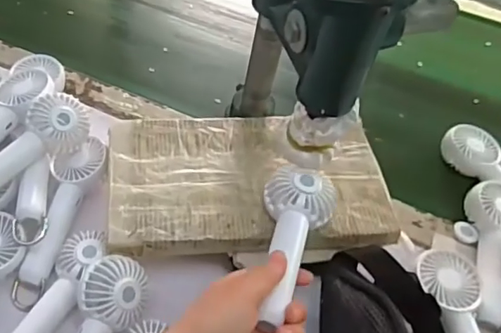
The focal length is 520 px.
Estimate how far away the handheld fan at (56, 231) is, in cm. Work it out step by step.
Endpoints: (94, 136), (12, 303)
True span ~ 16.6 cm
Span in pixels = sqrt((94 - 12)**2 + (303 - 136)**2) = 186 px
Distance = focal length * true span / span in pixels = 520 * 16.6 / 186 = 46.4 cm
